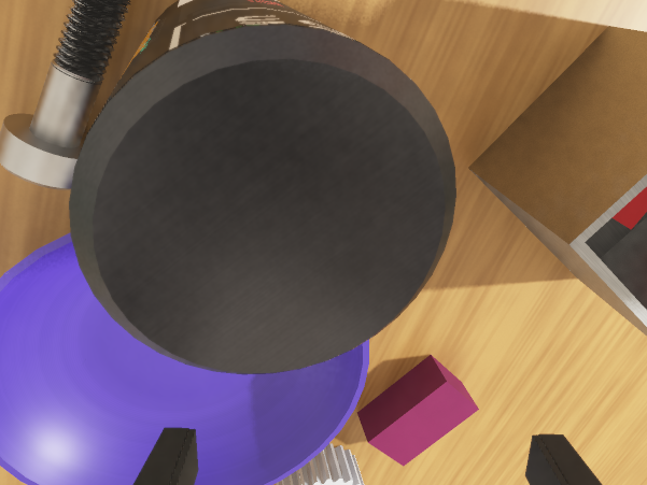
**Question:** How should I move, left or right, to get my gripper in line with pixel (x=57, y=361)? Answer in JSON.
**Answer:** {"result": "left"}

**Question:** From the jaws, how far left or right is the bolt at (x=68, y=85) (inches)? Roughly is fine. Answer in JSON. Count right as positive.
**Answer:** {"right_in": -3}

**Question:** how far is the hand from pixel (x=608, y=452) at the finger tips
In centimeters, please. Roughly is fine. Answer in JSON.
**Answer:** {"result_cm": 35}

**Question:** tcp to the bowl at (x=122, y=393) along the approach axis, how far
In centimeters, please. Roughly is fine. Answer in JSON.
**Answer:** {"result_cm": 12}

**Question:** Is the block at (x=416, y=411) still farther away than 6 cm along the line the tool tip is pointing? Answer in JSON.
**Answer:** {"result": true}

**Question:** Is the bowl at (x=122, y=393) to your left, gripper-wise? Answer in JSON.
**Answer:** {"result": true}

